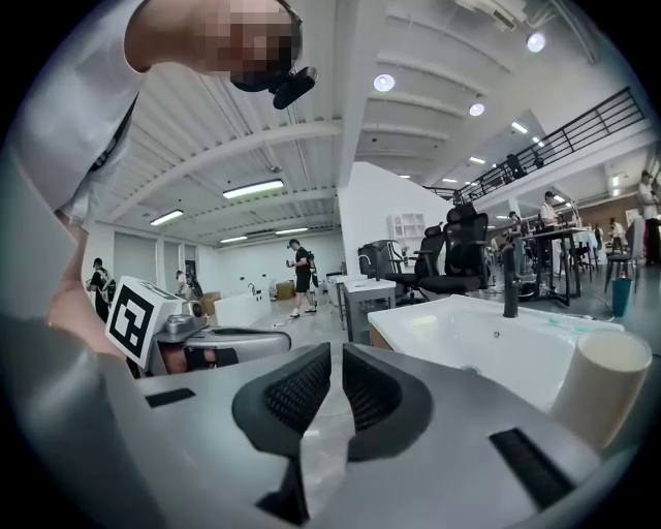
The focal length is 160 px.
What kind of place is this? A large indoor workspace
What's the range from the camera to pixel (347, 139)? Answer in a sentence. The depth is 1.79 m.
Pixel (239, 173) further away than pixel (400, 154)? (yes/no) No.
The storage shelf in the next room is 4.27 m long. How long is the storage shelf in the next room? The storage shelf in the next room is 4.27 m long.
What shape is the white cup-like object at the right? Roughly cylindrical
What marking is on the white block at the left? It has a black and white square marker pattern, like a fiducial tag.
I'm checking: the high ceiling at (310, 133) further than 3 m from the camera? (yes/no) No.
